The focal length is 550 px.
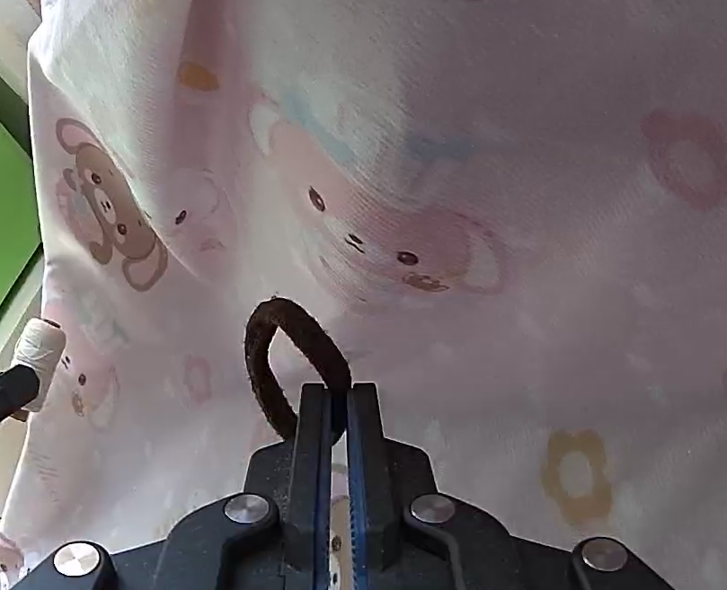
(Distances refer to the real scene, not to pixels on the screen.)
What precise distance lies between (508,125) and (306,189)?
61mm

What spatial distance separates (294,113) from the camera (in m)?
0.126

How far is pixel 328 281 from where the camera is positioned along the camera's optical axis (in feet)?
0.573

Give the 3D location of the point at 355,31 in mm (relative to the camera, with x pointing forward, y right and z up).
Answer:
(98, -1, 51)

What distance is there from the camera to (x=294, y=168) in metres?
0.145

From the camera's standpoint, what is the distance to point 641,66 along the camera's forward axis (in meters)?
0.086

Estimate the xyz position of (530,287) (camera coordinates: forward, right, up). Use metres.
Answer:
(0.153, 0.048, 0.002)

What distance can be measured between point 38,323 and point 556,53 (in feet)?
0.873

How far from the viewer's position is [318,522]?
0.083 metres

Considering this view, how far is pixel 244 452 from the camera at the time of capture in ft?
0.852

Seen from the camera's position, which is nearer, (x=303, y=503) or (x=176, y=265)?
(x=303, y=503)

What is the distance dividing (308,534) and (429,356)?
12.5 cm

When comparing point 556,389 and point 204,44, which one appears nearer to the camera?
point 204,44

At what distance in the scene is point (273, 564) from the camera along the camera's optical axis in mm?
74

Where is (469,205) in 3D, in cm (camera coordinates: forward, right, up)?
(13.0, 2.6, 2.1)

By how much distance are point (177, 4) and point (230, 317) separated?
0.613 feet

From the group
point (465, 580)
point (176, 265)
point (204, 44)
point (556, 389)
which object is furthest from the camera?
point (176, 265)

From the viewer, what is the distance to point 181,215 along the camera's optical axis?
0.665 ft

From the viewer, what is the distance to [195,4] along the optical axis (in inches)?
4.19

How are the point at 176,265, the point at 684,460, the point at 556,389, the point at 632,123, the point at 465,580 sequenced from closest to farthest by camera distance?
1. the point at 465,580
2. the point at 632,123
3. the point at 684,460
4. the point at 556,389
5. the point at 176,265

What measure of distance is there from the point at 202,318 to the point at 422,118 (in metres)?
0.205

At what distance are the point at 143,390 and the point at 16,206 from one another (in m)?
0.385

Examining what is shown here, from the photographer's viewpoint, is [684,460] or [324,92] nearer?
[324,92]
